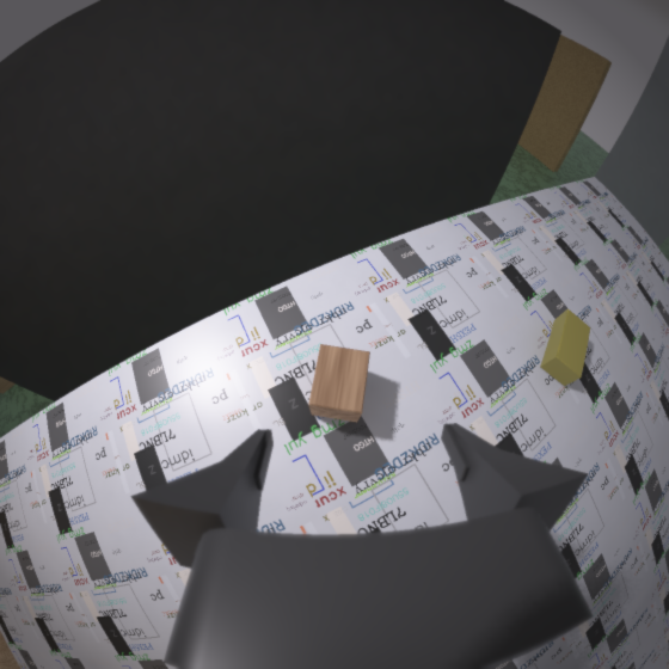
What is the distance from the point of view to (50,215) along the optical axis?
0.292m

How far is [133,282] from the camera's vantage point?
510 millimetres

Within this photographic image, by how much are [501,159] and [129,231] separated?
103.3cm

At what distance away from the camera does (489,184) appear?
85.0cm

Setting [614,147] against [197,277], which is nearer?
[197,277]

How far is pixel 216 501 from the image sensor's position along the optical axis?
6.4cm

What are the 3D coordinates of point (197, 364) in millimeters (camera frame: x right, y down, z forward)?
(-140, 31, 284)

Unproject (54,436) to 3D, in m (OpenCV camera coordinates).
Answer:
(-0.341, 0.124, 0.236)

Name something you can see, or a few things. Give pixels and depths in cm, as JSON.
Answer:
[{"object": "block", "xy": [339, 382], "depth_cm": 23.2}]

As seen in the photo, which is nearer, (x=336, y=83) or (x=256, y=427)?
(x=256, y=427)

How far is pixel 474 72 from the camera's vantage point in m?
0.428

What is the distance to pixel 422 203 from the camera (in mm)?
786

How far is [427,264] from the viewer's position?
13.54 inches

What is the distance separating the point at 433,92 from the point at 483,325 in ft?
1.688

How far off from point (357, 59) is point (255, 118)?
0.201 metres

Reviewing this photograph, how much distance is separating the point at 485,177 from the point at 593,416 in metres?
0.842

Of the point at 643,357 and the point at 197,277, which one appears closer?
the point at 643,357

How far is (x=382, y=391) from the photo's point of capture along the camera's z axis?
0.908ft
